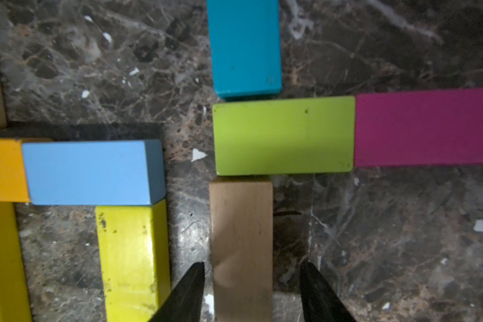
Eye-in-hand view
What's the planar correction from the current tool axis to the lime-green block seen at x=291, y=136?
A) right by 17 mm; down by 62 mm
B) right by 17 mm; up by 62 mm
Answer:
B)
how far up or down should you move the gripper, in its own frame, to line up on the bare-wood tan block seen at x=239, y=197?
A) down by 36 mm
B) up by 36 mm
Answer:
B)
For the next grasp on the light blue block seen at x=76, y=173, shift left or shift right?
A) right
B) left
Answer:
B)
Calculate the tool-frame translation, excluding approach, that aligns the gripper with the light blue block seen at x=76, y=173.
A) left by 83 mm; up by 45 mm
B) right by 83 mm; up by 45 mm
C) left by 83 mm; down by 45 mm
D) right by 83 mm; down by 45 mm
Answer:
A)
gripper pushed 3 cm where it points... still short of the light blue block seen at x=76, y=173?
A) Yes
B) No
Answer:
B)
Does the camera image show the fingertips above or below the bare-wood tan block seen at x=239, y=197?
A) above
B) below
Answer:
B)
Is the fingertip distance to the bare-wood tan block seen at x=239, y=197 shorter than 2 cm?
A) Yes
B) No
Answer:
B)
